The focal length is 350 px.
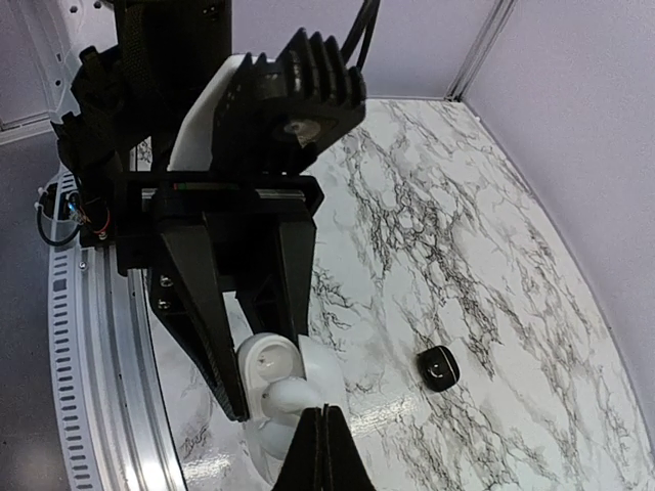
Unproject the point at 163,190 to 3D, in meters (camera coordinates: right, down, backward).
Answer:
(-0.063, -0.021, -0.133)

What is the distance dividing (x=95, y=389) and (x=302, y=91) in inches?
14.58

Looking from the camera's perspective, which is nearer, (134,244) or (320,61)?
(320,61)

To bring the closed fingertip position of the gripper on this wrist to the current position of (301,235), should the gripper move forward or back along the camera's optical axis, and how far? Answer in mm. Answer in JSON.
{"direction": "forward", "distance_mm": 61}

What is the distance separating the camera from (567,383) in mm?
416

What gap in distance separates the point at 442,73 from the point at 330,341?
2.275 ft

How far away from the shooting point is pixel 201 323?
12.3 centimetres

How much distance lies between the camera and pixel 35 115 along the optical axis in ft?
1.526

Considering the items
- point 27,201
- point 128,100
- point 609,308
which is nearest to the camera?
point 128,100

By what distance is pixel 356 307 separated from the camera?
1.372 ft

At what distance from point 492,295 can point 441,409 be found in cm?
19.3

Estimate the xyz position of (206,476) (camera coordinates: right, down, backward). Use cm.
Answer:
(-11.1, 23.0, -28.3)

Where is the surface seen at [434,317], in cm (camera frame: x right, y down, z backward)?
(14.9, 9.6, -43.2)

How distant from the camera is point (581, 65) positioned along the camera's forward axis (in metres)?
0.478

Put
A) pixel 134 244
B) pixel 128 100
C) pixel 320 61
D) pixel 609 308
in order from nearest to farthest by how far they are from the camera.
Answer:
pixel 320 61
pixel 134 244
pixel 128 100
pixel 609 308

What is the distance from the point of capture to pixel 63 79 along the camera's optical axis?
0.848ft

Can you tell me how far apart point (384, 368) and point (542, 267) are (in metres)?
0.358

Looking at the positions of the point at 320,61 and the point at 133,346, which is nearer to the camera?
the point at 320,61

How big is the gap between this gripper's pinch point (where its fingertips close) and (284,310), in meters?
0.057

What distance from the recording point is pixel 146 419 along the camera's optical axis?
0.299m

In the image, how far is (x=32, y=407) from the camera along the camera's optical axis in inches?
10.51

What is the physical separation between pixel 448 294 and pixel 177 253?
0.410m

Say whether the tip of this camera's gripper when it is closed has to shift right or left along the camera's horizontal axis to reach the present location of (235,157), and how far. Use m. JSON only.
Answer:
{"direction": "left", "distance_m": 0.028}

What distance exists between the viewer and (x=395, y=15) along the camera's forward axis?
1.897 ft

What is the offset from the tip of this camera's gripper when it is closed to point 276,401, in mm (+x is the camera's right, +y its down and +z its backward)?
(-14, -4, -6)

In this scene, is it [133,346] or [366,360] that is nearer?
[133,346]

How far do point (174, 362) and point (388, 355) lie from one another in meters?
0.240
